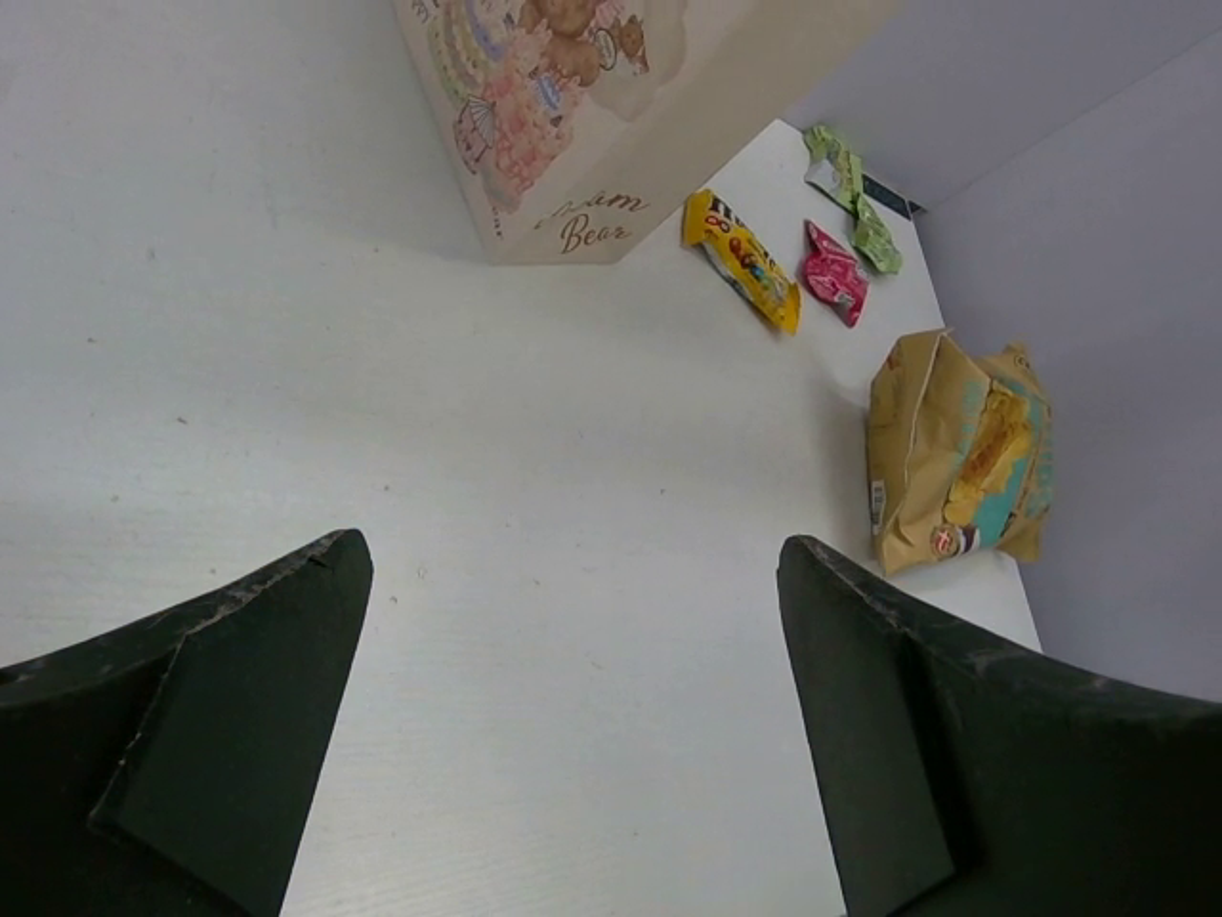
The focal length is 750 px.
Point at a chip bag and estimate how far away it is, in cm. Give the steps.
Pixel: (961, 425)
Opposite edges: (954, 343), (965, 553)
Apparent span = √((965 − 954)² + (553 − 343)²) = 210 px
Real span ≈ 17.0 cm
Depth = focal length × real span / apparent span = 750 × 17.0 / 210 = 60.7 cm
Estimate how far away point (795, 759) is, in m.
0.478
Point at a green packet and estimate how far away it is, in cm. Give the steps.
Pixel: (871, 237)
Opposite edges: (857, 216), (894, 272)
Apparent span = √((894 − 857)² + (272 − 216)²) = 67 px
Real span ≈ 7.1 cm
Depth = focal length × real span / apparent span = 750 × 7.1 / 67 = 79.5 cm
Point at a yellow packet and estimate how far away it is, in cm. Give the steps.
Pixel: (736, 253)
Opposite edges: (728, 280), (760, 245)
Apparent span = √((760 − 728)² + (280 − 245)²) = 47 px
Real span ≈ 3.8 cm
Depth = focal length × real span / apparent span = 750 × 3.8 / 47 = 60.6 cm
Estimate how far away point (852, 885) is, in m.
0.107
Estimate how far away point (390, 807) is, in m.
0.322
